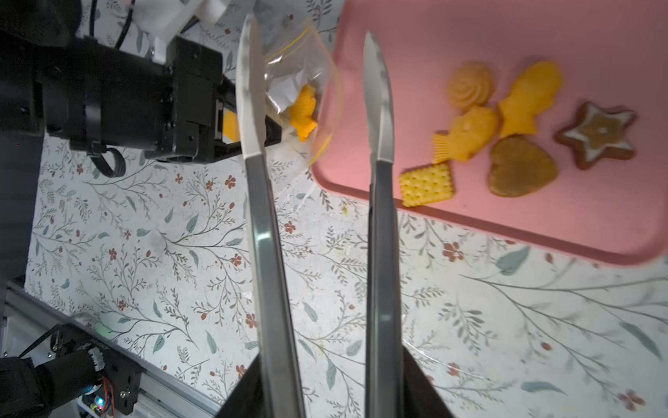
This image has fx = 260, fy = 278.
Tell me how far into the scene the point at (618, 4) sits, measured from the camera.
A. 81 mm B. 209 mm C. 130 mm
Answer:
B
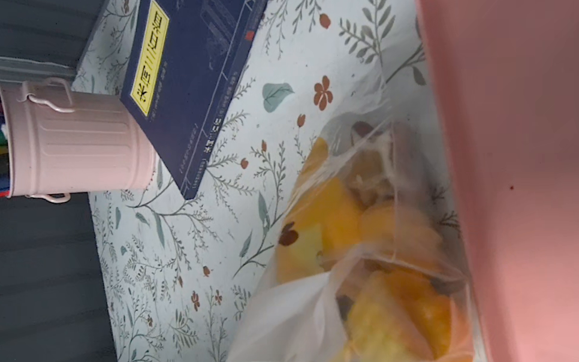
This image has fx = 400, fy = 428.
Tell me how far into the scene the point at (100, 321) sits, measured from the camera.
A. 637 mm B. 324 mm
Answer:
A
